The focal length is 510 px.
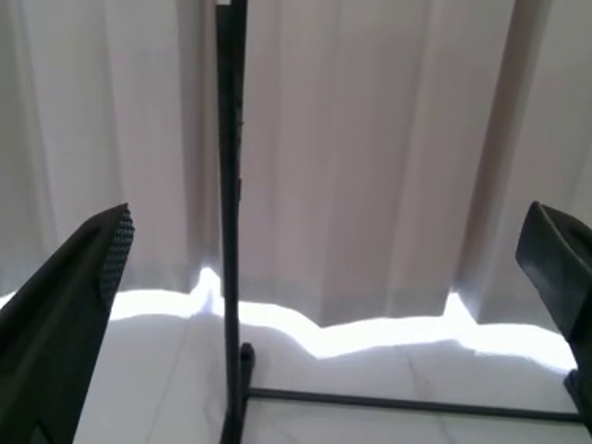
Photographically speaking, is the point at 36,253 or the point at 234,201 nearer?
the point at 234,201

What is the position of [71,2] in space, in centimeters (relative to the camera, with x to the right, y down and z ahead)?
(-41.5, -40.6, 94.4)

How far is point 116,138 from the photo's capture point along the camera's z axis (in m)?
1.06

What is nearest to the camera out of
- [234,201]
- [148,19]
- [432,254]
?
[234,201]

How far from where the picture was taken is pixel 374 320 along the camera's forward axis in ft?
3.96

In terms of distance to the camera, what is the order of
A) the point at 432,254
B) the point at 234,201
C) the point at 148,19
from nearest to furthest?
the point at 234,201 < the point at 148,19 < the point at 432,254

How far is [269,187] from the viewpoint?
43.38 inches

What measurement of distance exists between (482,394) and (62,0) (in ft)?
3.75

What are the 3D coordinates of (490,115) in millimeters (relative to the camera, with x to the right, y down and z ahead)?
(387, -211, 1028)

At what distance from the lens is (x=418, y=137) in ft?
3.36

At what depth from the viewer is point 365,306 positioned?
1191 mm

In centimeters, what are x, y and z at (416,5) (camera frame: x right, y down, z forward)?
(21.5, -38.4, 92.0)

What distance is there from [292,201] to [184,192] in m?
0.24

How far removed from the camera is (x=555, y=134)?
1014mm

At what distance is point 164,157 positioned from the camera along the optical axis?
1087mm

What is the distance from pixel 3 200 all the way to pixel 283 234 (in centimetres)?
61.7

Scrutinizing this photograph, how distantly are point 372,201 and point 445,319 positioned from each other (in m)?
0.36

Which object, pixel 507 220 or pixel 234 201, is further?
pixel 507 220

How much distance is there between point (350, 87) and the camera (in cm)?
98.0

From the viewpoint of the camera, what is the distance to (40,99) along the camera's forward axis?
3.360ft

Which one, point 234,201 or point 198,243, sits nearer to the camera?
point 234,201

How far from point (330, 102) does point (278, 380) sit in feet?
1.92

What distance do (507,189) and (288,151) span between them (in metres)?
0.46
